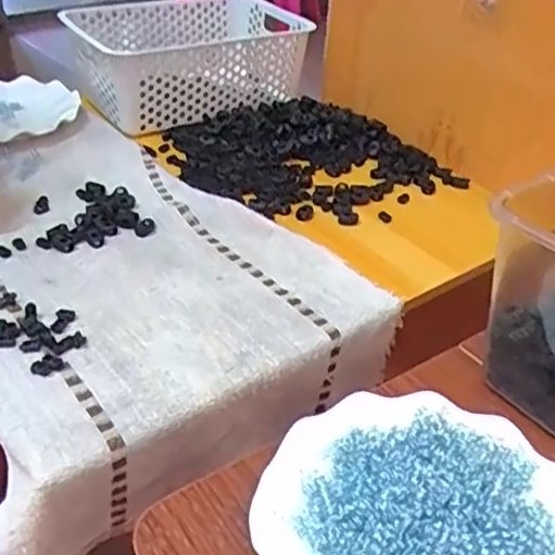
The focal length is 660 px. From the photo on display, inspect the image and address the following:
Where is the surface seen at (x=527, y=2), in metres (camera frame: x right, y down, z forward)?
(0.251, -0.276, 0.667)

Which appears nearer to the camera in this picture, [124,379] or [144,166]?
[124,379]

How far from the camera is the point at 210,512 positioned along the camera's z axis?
0.39 metres

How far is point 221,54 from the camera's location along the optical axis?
82.8 cm

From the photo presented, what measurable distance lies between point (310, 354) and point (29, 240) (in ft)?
0.97

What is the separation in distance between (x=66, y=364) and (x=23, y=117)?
1.587ft

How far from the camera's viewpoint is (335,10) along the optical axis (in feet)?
2.81

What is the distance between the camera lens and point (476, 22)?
71.3 cm

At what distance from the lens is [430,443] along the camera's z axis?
0.38 metres

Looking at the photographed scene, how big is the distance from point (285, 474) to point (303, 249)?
0.30 m

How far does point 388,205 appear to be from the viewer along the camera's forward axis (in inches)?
28.70

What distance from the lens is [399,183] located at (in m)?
0.76

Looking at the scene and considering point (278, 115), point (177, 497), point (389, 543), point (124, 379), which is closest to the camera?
point (389, 543)

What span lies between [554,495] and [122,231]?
1.480 feet

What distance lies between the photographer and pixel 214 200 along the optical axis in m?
0.71

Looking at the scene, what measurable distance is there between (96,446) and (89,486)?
28mm

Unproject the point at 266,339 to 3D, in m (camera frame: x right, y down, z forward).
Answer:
(-0.009, 0.052, 0.548)

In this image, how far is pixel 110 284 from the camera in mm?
594

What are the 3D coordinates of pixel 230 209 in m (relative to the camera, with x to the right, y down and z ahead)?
(-0.049, -0.071, 0.684)

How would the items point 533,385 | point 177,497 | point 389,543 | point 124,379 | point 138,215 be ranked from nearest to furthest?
1. point 389,543
2. point 177,497
3. point 533,385
4. point 124,379
5. point 138,215

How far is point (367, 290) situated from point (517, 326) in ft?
0.60

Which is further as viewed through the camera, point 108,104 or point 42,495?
point 108,104

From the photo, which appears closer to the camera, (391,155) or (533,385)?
(533,385)
